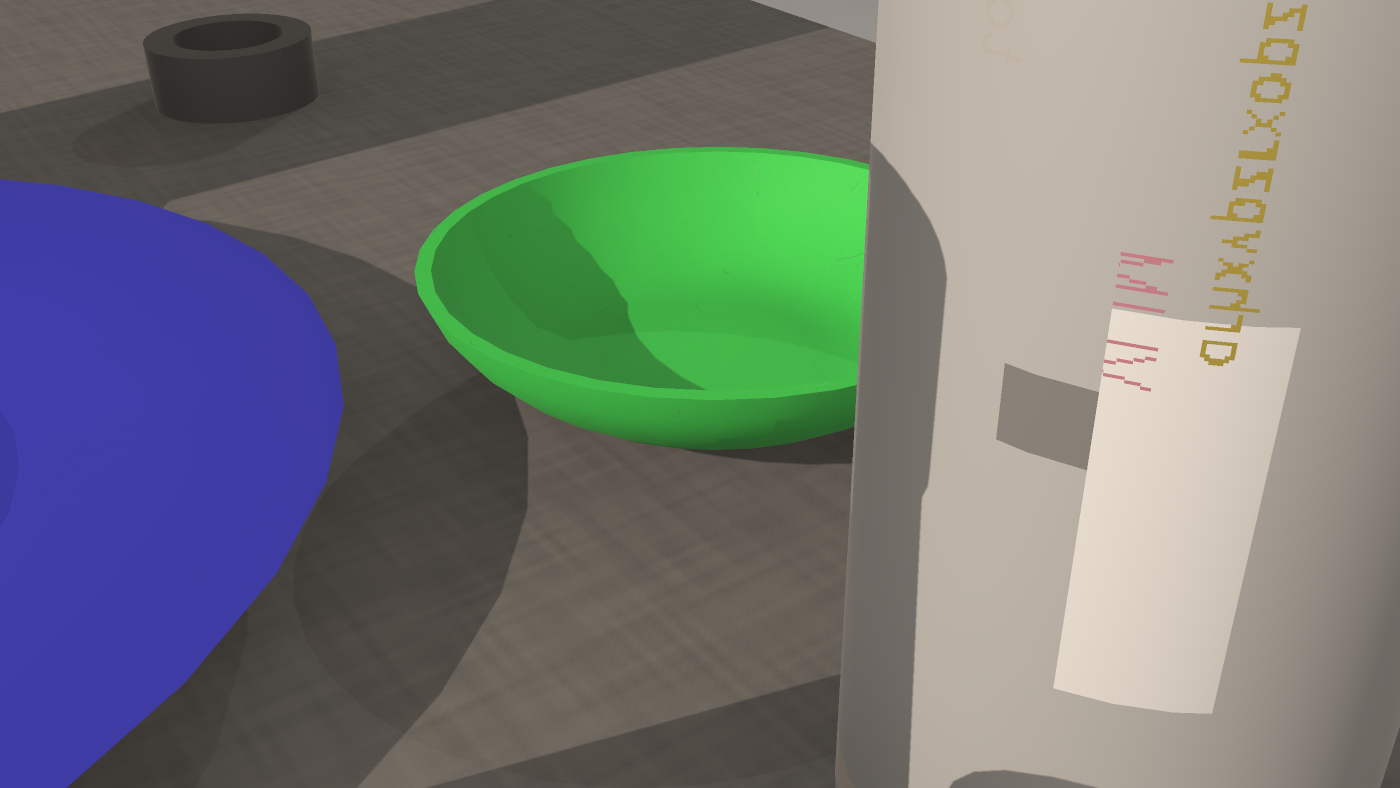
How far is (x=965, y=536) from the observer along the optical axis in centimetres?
13.1

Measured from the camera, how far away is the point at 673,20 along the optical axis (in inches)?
19.84

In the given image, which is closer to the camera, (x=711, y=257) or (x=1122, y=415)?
(x=1122, y=415)

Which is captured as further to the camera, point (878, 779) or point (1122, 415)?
point (878, 779)

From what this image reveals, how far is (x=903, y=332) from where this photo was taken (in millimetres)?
131

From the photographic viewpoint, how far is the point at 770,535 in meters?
0.234

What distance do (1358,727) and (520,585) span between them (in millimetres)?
126

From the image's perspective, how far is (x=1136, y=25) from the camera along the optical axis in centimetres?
10.2

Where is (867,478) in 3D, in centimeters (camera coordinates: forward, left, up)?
(14.5, -1.7, -0.9)

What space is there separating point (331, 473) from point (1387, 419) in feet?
0.598

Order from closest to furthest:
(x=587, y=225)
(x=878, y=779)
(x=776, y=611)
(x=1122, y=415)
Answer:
1. (x=1122, y=415)
2. (x=878, y=779)
3. (x=776, y=611)
4. (x=587, y=225)

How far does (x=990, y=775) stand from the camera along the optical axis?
141 millimetres

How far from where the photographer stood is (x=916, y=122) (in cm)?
12.1

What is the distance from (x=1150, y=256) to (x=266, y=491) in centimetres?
14.9

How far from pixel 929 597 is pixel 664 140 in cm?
27.6

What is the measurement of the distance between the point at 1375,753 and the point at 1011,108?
0.255 feet

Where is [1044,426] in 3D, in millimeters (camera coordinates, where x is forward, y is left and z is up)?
(120, -29, -3)

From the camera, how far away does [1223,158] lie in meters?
0.104

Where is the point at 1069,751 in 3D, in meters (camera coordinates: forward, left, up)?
(0.134, -0.035, -0.034)

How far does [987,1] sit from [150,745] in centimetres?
14.9

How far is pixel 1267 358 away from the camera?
111 millimetres

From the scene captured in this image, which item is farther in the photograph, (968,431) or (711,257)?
(711,257)

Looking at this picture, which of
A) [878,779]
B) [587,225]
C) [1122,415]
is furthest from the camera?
[587,225]
